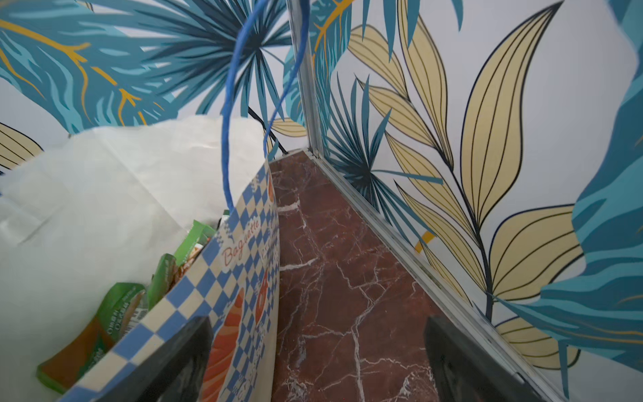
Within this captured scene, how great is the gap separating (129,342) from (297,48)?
62.0 cm

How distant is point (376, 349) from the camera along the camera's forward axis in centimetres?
32.4

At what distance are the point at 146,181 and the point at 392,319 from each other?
411mm

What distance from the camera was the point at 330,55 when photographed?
1.609 feet

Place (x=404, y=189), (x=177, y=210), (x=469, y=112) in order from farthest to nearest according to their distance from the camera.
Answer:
(x=404, y=189)
(x=177, y=210)
(x=469, y=112)

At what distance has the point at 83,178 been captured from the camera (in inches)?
10.06

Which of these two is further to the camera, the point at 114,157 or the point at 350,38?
the point at 350,38

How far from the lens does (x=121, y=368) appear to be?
9.6 cm

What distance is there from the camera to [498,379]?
2.45 inches

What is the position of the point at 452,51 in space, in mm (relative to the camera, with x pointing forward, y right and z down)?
(258, 147, -157)

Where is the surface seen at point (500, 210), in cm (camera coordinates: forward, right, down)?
(28.1, 21.6, 1.1)

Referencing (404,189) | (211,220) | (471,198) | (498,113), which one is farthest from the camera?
(404,189)

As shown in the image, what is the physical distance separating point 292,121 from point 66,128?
0.500 meters

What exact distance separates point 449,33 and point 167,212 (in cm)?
45.1

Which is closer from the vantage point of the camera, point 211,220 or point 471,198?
point 471,198

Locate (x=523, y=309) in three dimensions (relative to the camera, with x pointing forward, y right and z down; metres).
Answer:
(0.310, 0.267, 0.134)

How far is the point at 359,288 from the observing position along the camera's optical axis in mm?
387

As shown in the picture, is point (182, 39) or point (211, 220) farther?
point (182, 39)

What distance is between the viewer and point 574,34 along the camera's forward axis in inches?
6.83

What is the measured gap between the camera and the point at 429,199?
15.09 inches

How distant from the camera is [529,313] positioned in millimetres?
305

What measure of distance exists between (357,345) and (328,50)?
52.3 cm

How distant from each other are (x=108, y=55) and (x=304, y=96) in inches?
16.54
